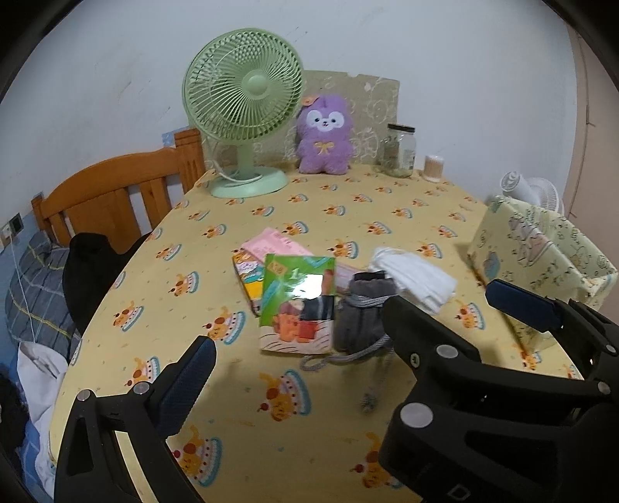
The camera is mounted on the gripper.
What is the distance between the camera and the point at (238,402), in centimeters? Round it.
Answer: I'd say 14 centimeters.
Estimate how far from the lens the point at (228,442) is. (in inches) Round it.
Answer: The camera is 5 inches from the point at (228,442).
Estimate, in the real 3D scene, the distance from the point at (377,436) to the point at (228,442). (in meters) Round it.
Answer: Around 0.09 meters.
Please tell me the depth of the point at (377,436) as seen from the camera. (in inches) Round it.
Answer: It's roughly 5 inches from the lens.
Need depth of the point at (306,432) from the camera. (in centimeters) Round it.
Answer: Estimated at 13 centimeters.
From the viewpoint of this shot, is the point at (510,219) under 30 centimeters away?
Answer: yes
